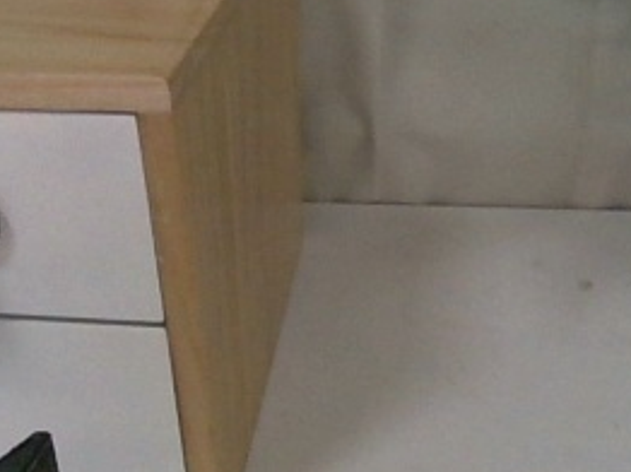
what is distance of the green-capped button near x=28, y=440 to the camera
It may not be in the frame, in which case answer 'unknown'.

unknown

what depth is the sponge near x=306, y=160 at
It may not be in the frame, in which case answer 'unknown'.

unknown

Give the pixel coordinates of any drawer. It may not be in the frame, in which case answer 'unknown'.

x=71, y=196

